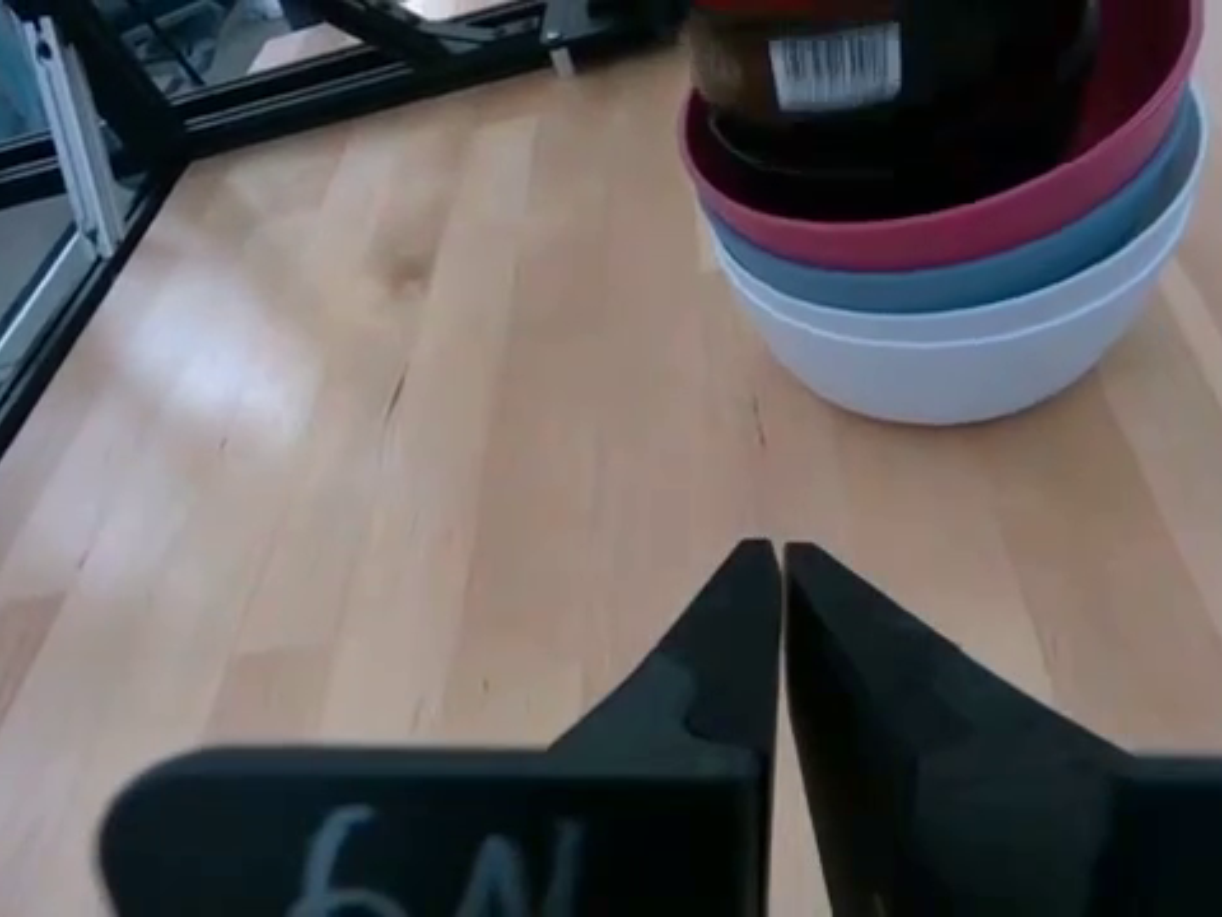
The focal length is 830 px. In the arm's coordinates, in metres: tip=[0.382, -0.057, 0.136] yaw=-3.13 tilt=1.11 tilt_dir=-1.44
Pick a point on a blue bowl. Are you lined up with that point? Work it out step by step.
Blue bowl: at (981, 281)
Spot straight below the gripper: (849, 890)
Offset right in the picture ≈ 0.058 m
Offset up in the picture ≈ 0.128 m
Picture right, in the arm's axes = (cos(yaw), sin(yaw)) = (cos(-3.13), sin(-3.13)) = (-1.000, -0.012)
Picture up, in the arm's axes = (-sin(yaw), cos(yaw)) = (0.012, -1.000)
Move = offset right × picture right + offset up × picture up = 0.058 × (-1.000, -0.012) + 0.128 × (0.012, -1.000) = (-0.056, -0.129) m
Target = tip + move = (0.382, -0.057) + (-0.056, -0.129) = (0.326, -0.186) m
Length of the move = √((-0.056)² + (-0.129)²) = 0.141 m
Lined up (within 0.02 m)? 0.141 ≥ 0.02, so no
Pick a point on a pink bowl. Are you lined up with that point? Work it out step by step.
Pink bowl: at (1129, 141)
Spot straight below the gripper: (849, 890)
Offset right in the picture ≈ 0.097 m
Offset up in the picture ≈ 0.139 m
Picture right, in the arm's axes = (cos(yaw), sin(yaw)) = (cos(-3.13), sin(-3.13)) = (-1.000, -0.012)
Picture up, in the arm's axes = (-sin(yaw), cos(yaw)) = (0.012, -1.000)
Move = offset right × picture right + offset up × picture up = 0.097 × (-1.000, -0.012) + 0.139 × (0.012, -1.000) = (-0.095, -0.140) m
Target = tip + move = (0.382, -0.057) + (-0.095, -0.140) = (0.287, -0.197) m
Length of the move = √((-0.095)² + (-0.140)²) = 0.169 m
Lined up (within 0.02 m)? 0.169 ≥ 0.02, so no
